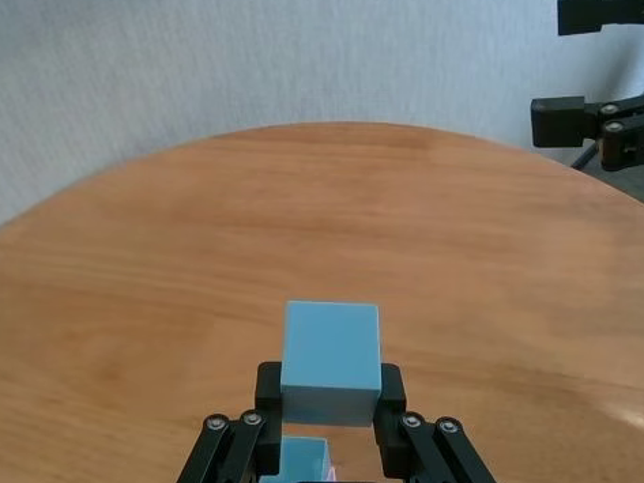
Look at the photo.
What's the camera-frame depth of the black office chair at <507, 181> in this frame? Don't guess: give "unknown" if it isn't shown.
unknown
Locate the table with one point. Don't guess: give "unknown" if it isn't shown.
<629, 378>
